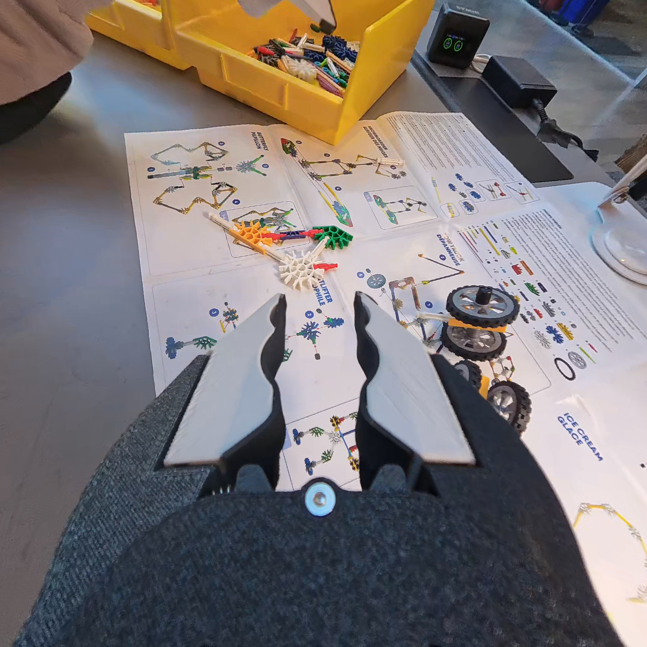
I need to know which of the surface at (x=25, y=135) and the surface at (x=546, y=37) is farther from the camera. The surface at (x=546, y=37).
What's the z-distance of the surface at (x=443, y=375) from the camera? 3.3 inches.
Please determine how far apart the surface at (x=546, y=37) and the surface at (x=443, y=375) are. 183.5 inches.
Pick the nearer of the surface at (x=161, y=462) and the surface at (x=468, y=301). The surface at (x=161, y=462).
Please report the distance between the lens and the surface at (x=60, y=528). 5.5 inches.
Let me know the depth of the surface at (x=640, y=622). 6.1 inches.
